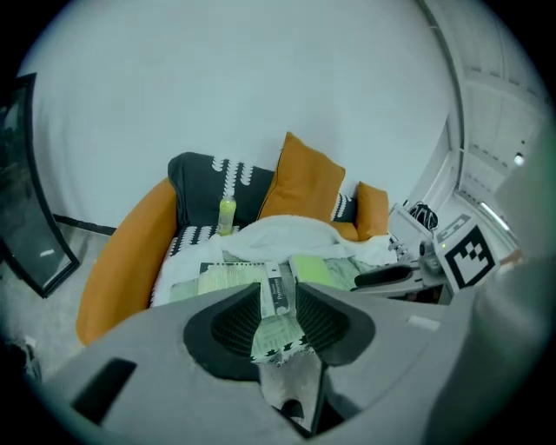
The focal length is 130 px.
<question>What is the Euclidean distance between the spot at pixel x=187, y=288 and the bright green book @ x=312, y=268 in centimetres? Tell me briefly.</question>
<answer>The distance from the spot at pixel x=187, y=288 to the bright green book @ x=312, y=268 is 42.0 centimetres.</answer>
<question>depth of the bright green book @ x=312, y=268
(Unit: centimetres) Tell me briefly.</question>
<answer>The bright green book @ x=312, y=268 has a depth from the camera of 46.9 centimetres.</answer>
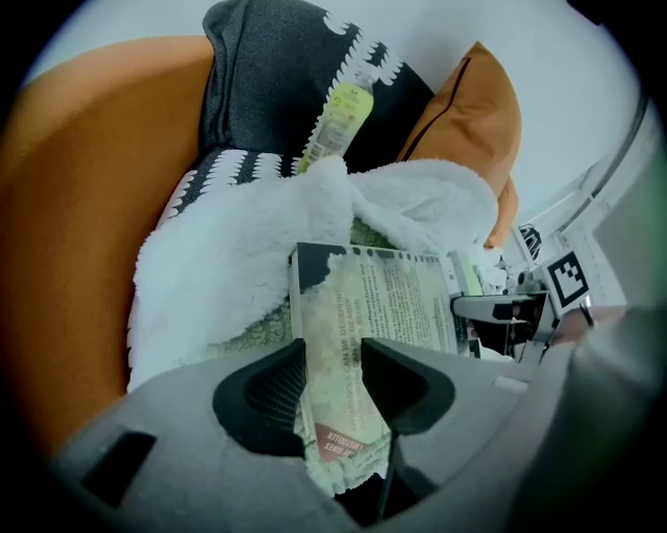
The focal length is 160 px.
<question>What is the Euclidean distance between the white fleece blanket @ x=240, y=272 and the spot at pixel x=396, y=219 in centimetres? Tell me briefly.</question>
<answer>The distance from the white fleece blanket @ x=240, y=272 to the spot at pixel x=396, y=219 is 18.3 centimetres.</answer>
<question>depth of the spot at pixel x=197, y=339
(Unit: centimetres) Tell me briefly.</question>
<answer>The spot at pixel x=197, y=339 has a depth from the camera of 8.0 centimetres.</answer>
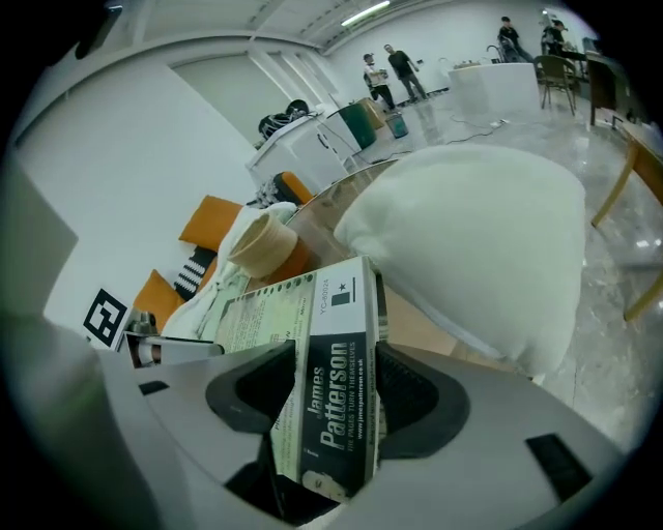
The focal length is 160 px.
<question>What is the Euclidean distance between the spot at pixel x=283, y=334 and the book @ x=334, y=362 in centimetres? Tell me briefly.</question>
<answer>The distance from the spot at pixel x=283, y=334 to the book @ x=334, y=362 is 5.0 centimetres.</answer>
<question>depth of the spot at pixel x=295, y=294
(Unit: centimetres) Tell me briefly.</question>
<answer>The spot at pixel x=295, y=294 has a depth from the camera of 13.1 centimetres.</answer>
